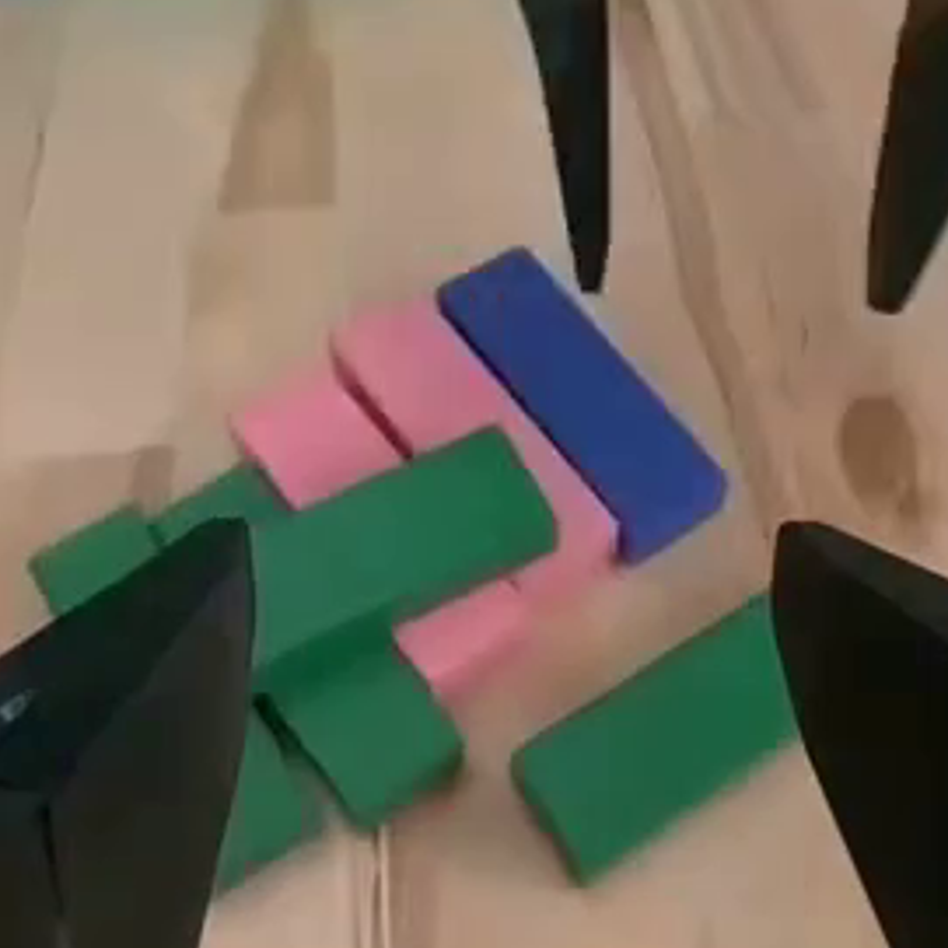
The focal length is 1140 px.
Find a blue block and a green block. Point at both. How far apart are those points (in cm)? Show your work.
Blue block: pixel (526, 323), depth: about 25.0 cm
Green block: pixel (659, 743), depth: about 19.9 cm
Gap across the image: about 7.8 cm
Depth gap = 25.0 - 19.9 = 5.1 cm
Total distance = sqrt(gap across the image^2 + depth gap^2) = sqrt(7.8^2 + 5.1^2) = 9.3 cm
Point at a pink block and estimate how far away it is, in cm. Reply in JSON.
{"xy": [418, 372], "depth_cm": 24.4}
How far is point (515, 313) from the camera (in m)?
0.252
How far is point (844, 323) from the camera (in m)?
0.265
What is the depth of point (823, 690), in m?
0.095
